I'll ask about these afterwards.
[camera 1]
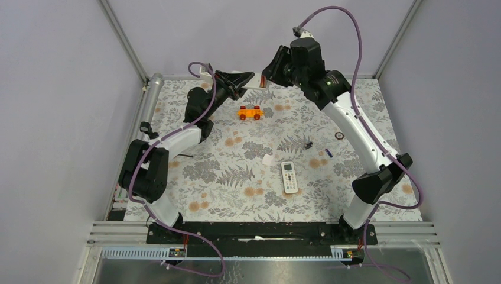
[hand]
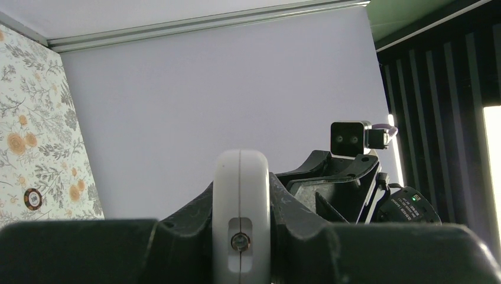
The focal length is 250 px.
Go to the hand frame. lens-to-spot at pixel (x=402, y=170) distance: 2.4 metres
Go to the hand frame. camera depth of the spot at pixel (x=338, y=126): 0.3 metres
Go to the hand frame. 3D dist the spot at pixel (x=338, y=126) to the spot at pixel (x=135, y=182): 0.6 metres
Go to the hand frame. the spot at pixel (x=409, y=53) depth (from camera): 2.1 metres
